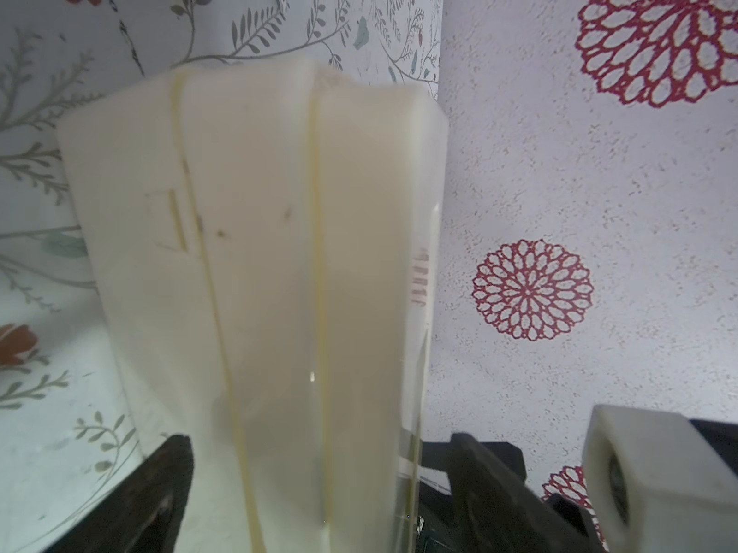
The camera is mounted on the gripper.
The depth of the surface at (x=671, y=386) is 20.8in.
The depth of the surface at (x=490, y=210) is 21.6in.
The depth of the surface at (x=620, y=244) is 19.5in.
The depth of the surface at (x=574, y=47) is 17.4in.
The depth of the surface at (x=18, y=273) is 3.3in.
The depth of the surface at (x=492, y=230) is 21.9in.
